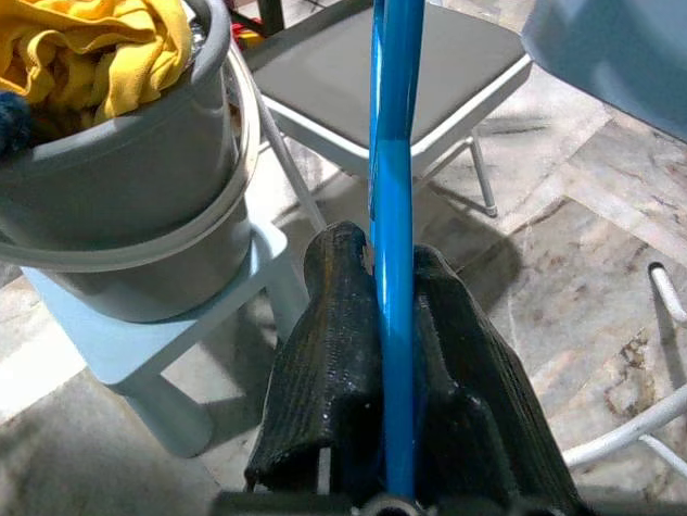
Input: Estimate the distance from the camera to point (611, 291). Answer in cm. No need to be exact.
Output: 89cm.
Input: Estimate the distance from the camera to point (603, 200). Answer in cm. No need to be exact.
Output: 102cm.
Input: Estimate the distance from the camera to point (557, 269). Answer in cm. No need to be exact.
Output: 92cm.
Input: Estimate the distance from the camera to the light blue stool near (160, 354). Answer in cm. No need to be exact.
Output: 55cm.
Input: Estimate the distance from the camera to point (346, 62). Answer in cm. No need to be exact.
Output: 67cm.
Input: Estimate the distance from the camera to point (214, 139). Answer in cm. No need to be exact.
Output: 41cm.
